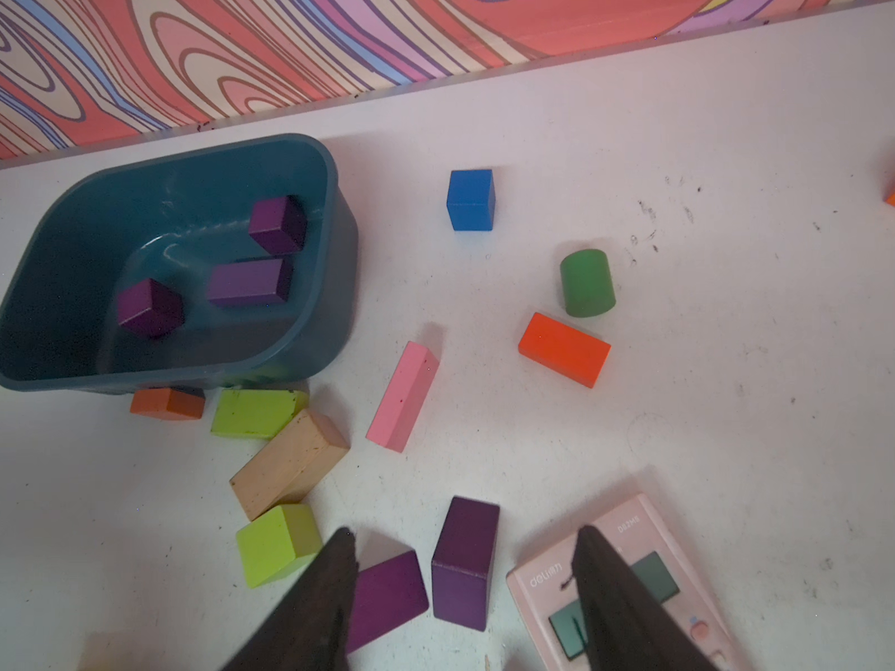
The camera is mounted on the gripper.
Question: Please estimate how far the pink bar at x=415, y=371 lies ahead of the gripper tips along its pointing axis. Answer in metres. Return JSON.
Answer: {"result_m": 0.133}

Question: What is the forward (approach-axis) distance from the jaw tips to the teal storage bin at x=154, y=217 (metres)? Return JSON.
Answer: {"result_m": 0.271}

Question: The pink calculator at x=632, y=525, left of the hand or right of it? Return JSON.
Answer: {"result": "right"}

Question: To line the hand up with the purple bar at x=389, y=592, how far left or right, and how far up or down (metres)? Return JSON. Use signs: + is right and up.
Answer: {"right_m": -0.040, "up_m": -0.117}

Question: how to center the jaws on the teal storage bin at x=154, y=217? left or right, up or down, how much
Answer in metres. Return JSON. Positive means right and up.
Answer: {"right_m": -0.271, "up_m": 0.027}

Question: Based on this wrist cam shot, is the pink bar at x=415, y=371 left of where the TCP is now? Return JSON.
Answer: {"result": true}

